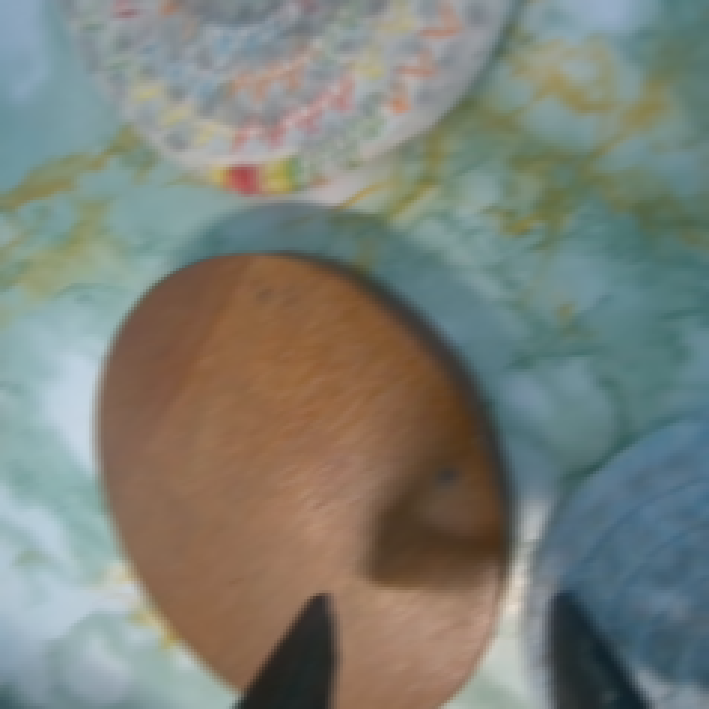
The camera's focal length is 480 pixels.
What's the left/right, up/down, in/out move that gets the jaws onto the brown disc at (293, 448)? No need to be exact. It's 0.03 metres to the left, 0.02 metres up and 0.02 metres forward.
